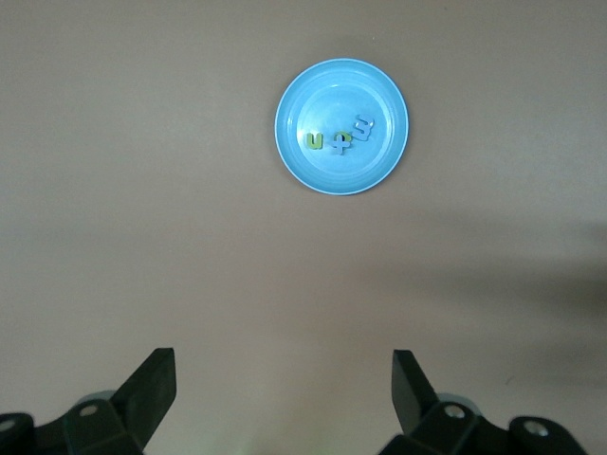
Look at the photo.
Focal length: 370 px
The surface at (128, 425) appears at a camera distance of 11.3 cm.
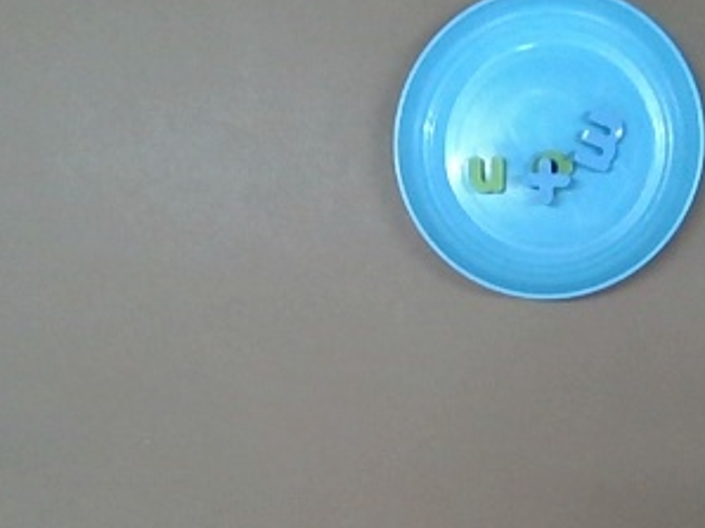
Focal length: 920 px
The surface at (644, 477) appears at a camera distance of 60.4 cm.
